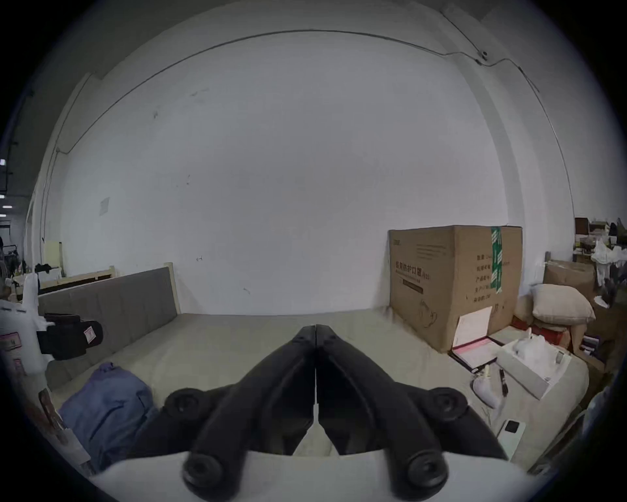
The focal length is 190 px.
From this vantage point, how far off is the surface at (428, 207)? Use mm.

1079 mm.

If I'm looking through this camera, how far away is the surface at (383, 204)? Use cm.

The camera is 110.0 cm from the surface at (383, 204).

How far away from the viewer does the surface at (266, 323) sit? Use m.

The depth is 1.004 m.

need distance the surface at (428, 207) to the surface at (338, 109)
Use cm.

My estimate is 93.0 cm.

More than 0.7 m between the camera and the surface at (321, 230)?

Yes.

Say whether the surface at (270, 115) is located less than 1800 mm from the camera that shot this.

Yes.

